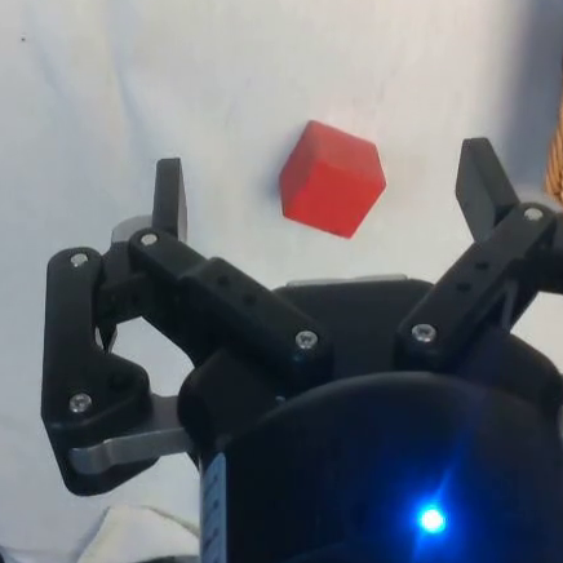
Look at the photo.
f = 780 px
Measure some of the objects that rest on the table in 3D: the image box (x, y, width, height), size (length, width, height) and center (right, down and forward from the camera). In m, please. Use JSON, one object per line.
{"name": "red cube", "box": [280, 121, 106, 117], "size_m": [0.053, 0.049, 0.049], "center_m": [0.031, -0.070, 0.520]}

